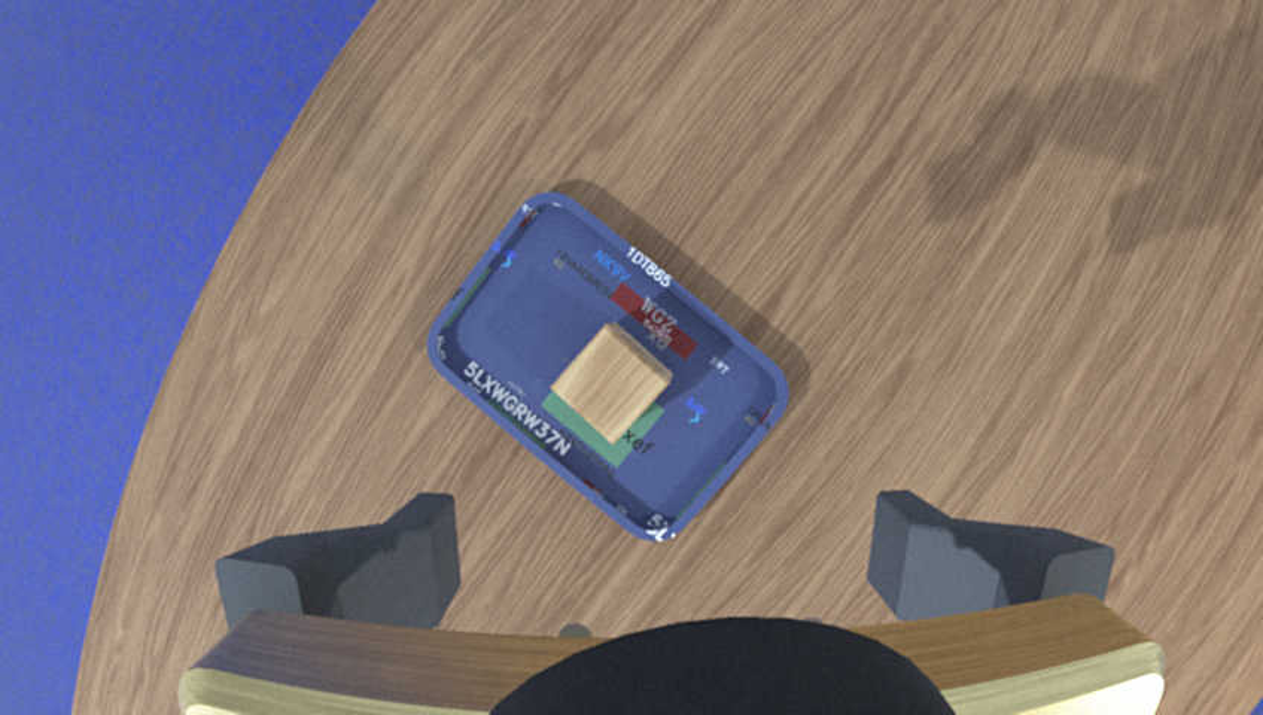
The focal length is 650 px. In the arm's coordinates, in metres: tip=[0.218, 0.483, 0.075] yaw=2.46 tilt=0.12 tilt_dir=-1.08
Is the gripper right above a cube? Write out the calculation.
Cube: pixel (612, 382)
Going straight down, the gripper lands at: (683, 427)
Error right in the image ≈ -0.027 m
Error up in the image ≈ 0.024 m
Image right, in the arm's axes = (cos(yaw), sin(yaw)) = (cos(2.46), sin(2.46)) = (-0.777, 0.630)
Image up, in the arm's axes = (-sin(yaw), cos(yaw)) = (-0.630, -0.777)
Move = error right * image right + error up * image up = -0.027 * (-0.777, 0.630) + 0.024 * (-0.630, -0.777) = (0.006, -0.036) m
New position = tip + move = (0.218, 0.483) + (0.006, -0.036) = (0.224, 0.447) m
Distance to move = sqrt(0.006^2 + (-0.036)^2) = 0.036 m
Lined up (within 0.02 m)? 0.036 >= 0.02, so no
